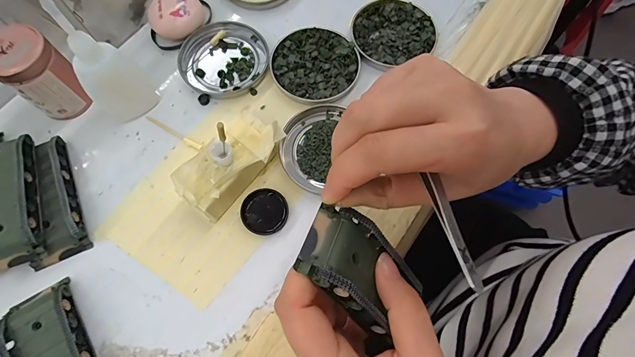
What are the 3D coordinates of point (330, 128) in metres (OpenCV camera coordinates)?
(0.011, -0.041, 0.293)

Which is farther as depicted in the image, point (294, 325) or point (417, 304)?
point (417, 304)

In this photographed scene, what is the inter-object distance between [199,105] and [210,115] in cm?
1.5

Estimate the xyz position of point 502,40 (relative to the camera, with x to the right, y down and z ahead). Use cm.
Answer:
(18.2, -13.6, 34.6)

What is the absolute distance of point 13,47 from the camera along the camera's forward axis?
0.827ft

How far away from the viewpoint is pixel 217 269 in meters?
0.263

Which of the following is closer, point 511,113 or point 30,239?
point 511,113

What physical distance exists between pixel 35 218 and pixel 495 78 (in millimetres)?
342

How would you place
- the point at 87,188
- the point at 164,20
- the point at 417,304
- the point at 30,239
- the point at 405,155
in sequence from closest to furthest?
the point at 405,155 → the point at 417,304 → the point at 30,239 → the point at 87,188 → the point at 164,20

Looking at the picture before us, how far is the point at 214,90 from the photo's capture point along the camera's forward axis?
0.314m

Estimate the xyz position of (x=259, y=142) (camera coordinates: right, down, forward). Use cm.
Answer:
(-4.3, -2.6, 26.0)

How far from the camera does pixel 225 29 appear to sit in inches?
13.24

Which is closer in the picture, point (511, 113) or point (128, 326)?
point (511, 113)

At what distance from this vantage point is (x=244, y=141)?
261mm

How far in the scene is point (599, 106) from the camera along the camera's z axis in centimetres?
20.6

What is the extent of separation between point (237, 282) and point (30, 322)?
138 millimetres

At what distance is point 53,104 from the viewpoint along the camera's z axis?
284 millimetres

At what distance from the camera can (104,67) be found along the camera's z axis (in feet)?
0.855

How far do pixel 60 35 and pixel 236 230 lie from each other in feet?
0.897

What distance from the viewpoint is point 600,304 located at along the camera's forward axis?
0.188m

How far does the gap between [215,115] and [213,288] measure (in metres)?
0.144

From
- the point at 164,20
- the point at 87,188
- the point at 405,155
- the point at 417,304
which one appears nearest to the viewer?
the point at 405,155

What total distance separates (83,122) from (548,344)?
376 mm
